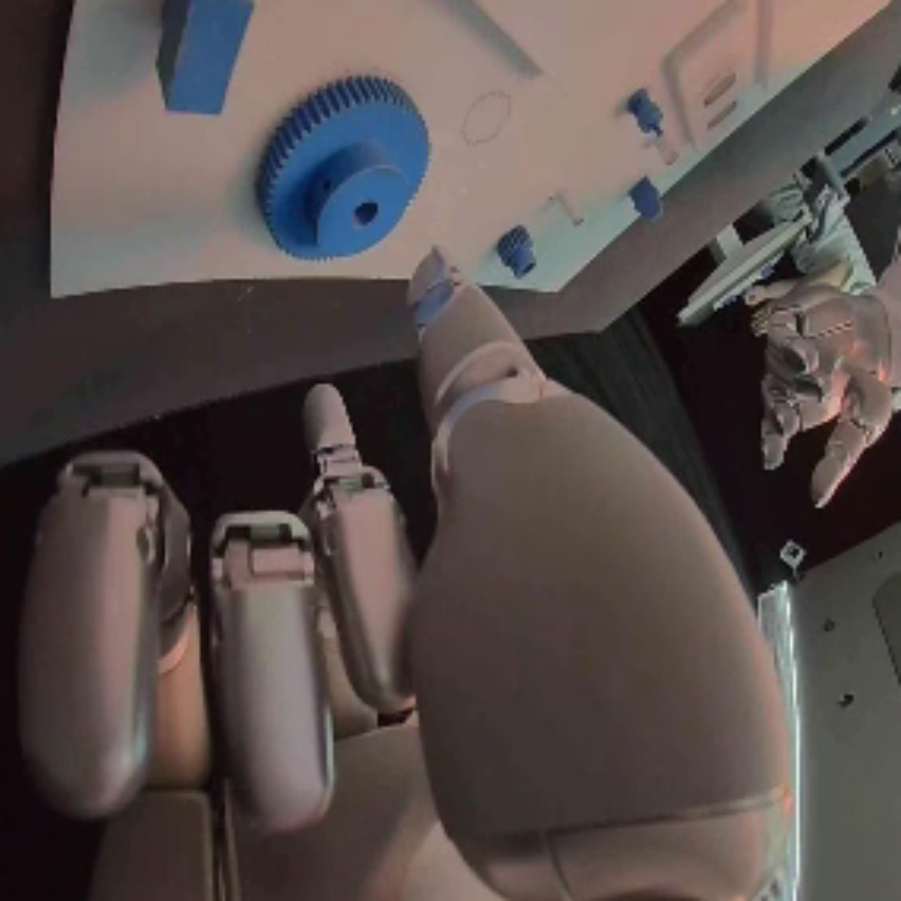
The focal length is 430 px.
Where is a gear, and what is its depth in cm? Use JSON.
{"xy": [344, 166], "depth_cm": 11.2}
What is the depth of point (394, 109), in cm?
11.1
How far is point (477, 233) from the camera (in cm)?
22.6
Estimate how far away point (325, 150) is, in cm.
11.0
